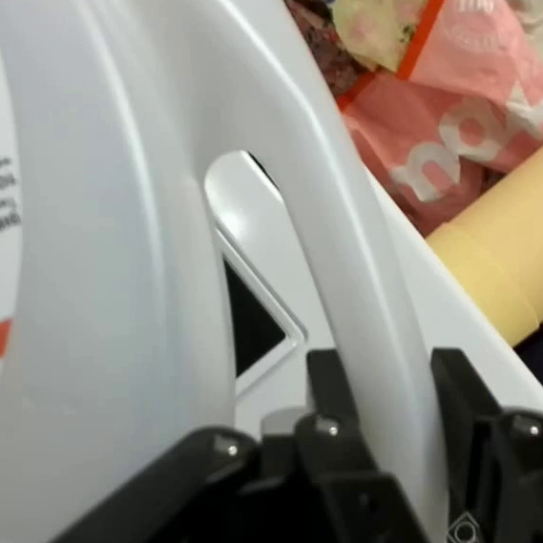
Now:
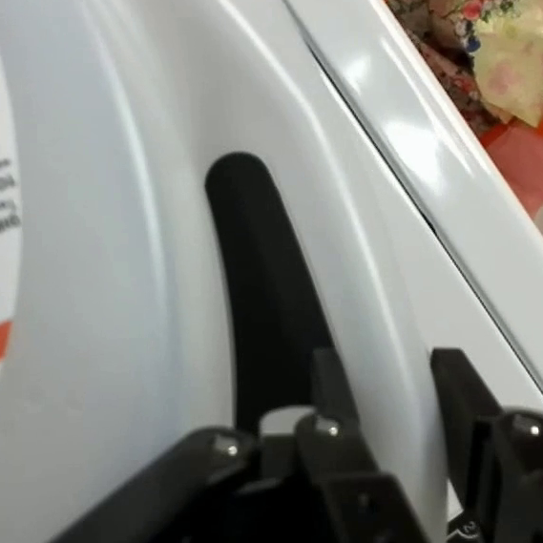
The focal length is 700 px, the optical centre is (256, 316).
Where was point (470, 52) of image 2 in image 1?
[329, 3]
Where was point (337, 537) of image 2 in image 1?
on the gripper
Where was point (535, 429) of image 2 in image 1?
on the gripper
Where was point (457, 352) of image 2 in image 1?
on the gripper
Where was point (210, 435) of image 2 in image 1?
on the gripper
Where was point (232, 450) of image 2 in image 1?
on the gripper
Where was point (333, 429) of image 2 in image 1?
on the gripper
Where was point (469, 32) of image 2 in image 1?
out of view
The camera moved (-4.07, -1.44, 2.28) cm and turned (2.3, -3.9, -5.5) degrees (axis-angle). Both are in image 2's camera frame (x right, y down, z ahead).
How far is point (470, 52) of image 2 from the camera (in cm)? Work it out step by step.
Same point in image 1: (329, 3)
Lens distortion: small
With the camera's turn undone = (329, 3) rotated by (-2.3, 3.9, 5.5) degrees = (404, 44)
Disparity in x = 404 - 470 = -66 px
Pixels from centre = 404 - 256 = 148 px
Depth = (focal length × move right - pixels from centre × move ahead) / disparity = (700 × (-4.07) - 148 × 2.28) / (-66) = (-2849 - 337.44) / (-66) = -3186.44 / (-66) = 48.3 cm
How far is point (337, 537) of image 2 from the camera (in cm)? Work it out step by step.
Same point in image 1: it moves with the camera, so can't triangulate
Depth ≈ 9.0 cm
